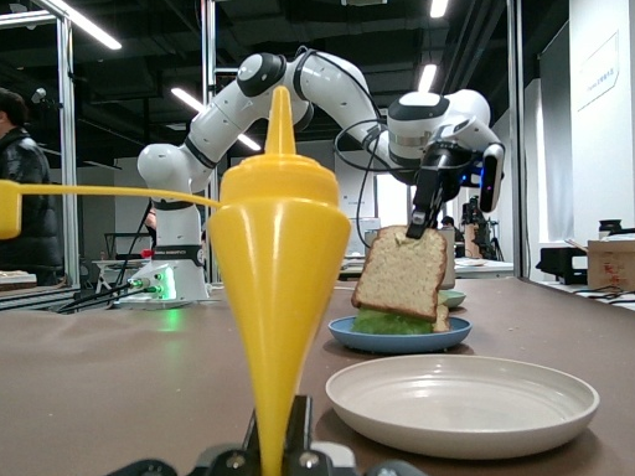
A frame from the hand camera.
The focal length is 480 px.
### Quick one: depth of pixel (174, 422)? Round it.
approximately 37cm

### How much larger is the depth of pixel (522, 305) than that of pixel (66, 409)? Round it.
approximately 61cm

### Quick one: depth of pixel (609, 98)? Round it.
approximately 311cm

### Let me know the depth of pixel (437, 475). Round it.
approximately 27cm

